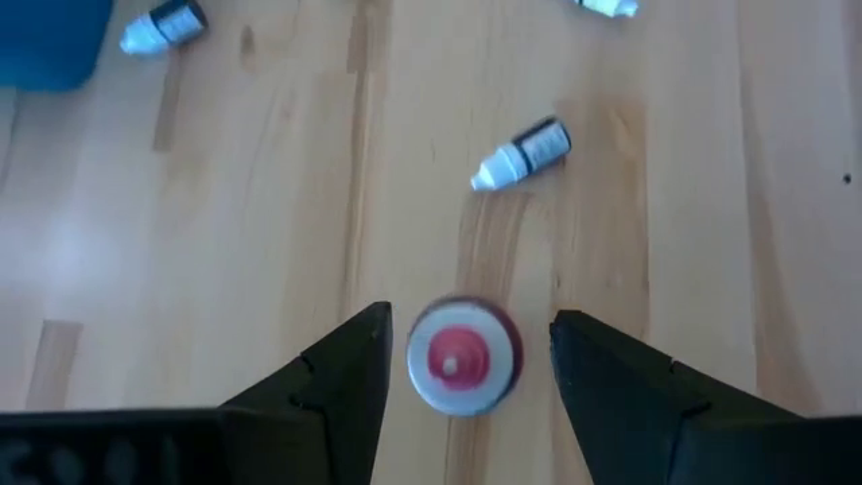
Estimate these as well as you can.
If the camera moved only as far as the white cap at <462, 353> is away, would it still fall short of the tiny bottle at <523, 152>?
yes
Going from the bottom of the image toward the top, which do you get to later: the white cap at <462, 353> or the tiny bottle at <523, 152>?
the tiny bottle
